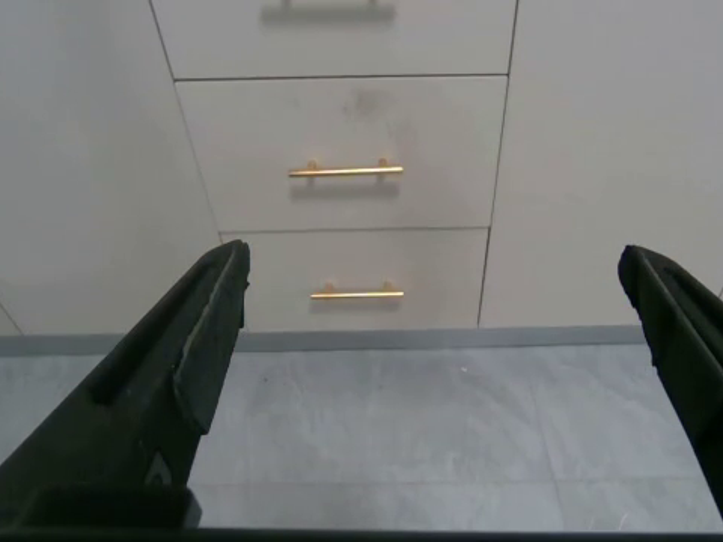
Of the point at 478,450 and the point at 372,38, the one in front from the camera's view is the point at 372,38.
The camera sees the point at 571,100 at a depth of 61.6 centimetres.
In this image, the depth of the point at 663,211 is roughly 73.5 centimetres.
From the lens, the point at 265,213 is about 74.1 centimetres away.
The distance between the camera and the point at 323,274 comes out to 82.5 centimetres.
